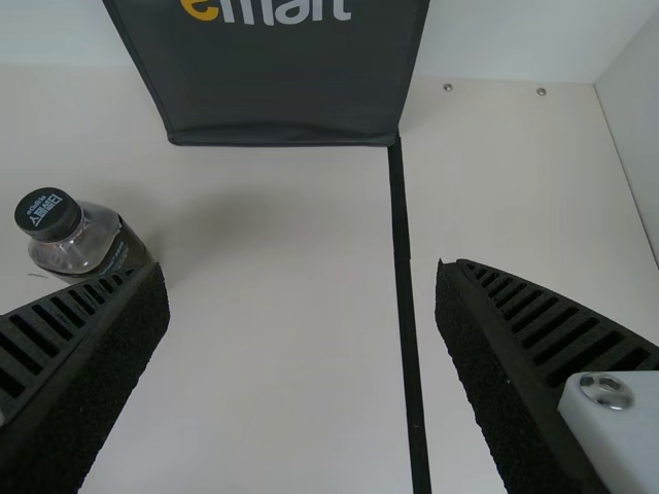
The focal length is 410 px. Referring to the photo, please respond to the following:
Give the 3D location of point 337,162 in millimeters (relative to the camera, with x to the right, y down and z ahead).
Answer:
(9, -109, 523)

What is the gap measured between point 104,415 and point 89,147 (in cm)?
53.2

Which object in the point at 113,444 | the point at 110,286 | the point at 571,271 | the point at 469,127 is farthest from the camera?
the point at 469,127

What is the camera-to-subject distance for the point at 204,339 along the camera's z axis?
0.42 m

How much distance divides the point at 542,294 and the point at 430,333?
1.178ft

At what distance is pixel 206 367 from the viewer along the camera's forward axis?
409 mm

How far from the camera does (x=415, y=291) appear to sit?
45.5 centimetres

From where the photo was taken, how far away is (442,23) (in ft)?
1.70

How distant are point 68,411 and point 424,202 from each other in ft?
1.55

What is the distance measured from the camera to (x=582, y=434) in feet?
0.20

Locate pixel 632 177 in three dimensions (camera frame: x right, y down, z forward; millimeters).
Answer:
(400, -91, 529)

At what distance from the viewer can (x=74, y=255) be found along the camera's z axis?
12.47 inches

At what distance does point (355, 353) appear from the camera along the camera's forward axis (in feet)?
1.39

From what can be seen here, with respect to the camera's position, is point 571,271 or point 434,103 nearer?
point 571,271

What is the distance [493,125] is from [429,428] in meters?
0.41

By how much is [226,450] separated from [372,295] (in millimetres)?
212

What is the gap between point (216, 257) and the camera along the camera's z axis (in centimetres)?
46.0

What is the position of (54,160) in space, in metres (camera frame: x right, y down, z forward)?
(-0.349, -0.109, 0.506)

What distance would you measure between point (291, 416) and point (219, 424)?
0.228 ft

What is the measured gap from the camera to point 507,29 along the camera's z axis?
1.723 ft

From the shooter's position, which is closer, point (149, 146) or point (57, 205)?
point (57, 205)

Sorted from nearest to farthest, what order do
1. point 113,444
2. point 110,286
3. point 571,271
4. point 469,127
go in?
point 110,286 < point 113,444 < point 571,271 < point 469,127

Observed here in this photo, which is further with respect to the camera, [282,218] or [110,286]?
[282,218]
